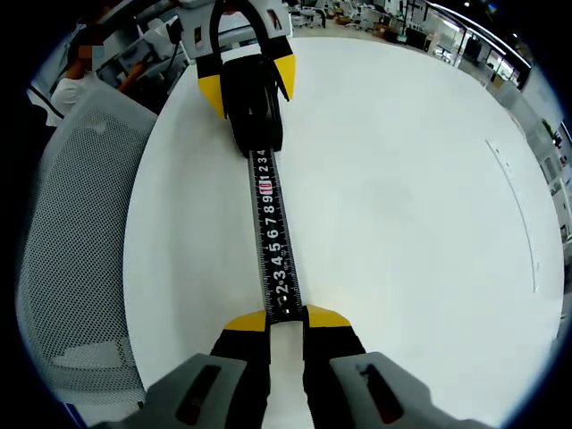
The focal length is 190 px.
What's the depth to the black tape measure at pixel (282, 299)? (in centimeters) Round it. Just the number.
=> 12
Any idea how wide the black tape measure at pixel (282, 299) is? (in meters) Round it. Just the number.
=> 0.02
